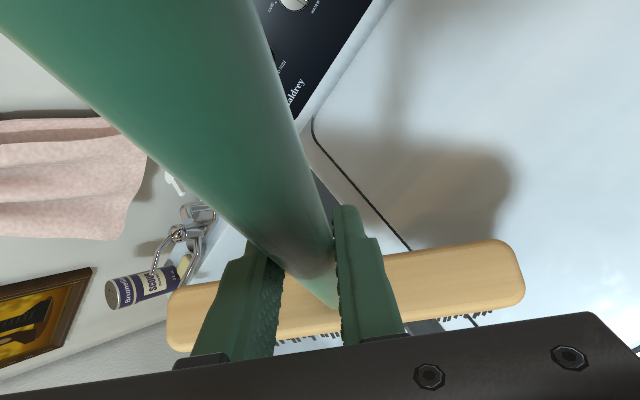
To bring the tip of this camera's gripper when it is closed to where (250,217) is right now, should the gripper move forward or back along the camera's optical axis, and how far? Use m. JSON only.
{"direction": "back", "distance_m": 0.087}

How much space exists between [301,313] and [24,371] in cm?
140.4

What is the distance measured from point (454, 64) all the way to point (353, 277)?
0.364 meters

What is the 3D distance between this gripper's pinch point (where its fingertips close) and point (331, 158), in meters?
0.370

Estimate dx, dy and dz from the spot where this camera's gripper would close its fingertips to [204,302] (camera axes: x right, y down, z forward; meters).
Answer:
(-0.084, 0.065, 0.125)

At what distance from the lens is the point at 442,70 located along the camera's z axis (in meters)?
0.400

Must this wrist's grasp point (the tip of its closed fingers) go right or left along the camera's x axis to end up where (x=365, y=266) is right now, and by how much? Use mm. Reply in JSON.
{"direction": "right", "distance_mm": 18}

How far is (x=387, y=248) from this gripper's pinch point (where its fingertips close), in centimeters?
33.2

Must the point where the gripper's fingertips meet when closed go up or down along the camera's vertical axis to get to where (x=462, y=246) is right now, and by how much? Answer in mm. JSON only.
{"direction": "down", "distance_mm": 21}

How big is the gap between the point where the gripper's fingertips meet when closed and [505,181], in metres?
0.296

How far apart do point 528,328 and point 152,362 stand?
5.405 feet

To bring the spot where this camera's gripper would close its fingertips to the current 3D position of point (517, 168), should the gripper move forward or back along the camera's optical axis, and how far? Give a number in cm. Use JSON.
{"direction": "forward", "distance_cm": 21.2}

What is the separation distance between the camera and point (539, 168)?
0.352 meters

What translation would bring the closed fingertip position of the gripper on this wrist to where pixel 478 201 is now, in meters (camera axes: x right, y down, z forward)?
(0.177, -0.012, 0.237)

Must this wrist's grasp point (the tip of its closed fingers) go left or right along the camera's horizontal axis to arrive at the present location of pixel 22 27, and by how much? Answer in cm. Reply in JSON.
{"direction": "left", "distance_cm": 1.7}

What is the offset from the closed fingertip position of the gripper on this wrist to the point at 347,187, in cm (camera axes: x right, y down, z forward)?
(4.3, -3.1, 34.4)

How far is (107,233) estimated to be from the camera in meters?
0.738

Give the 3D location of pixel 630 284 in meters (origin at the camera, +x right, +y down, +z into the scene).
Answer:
(0.276, 0.075, 0.318)

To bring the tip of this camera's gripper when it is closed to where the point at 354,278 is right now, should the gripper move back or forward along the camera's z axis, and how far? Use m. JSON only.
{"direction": "back", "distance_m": 0.052}

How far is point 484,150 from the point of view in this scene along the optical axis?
0.381 meters
